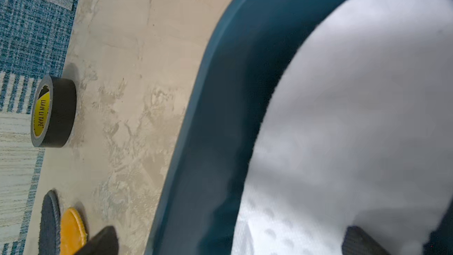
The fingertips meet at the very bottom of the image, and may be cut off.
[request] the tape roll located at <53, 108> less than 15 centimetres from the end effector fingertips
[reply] No
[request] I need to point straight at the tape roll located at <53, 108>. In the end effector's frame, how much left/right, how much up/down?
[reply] Left 25.7 centimetres, down 6.1 centimetres
